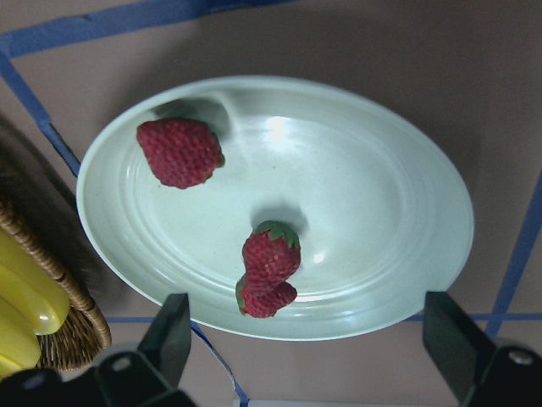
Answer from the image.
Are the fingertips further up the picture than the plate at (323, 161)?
No.
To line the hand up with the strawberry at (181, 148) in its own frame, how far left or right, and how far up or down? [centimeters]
It's 5.0 centimeters to the left and 5.9 centimeters up.
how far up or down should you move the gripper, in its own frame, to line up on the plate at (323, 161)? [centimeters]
The up/down offset of the plate at (323, 161) from the tool axis, in the gripper frame, is 5.1 centimeters up.
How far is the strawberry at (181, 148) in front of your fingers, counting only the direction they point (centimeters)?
Close to 1.0 centimeters.
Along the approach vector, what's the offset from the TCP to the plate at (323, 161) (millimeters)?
That'd be 36 millimeters.
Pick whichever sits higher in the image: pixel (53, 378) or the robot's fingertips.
In the image, the robot's fingertips appear higher than pixel (53, 378).
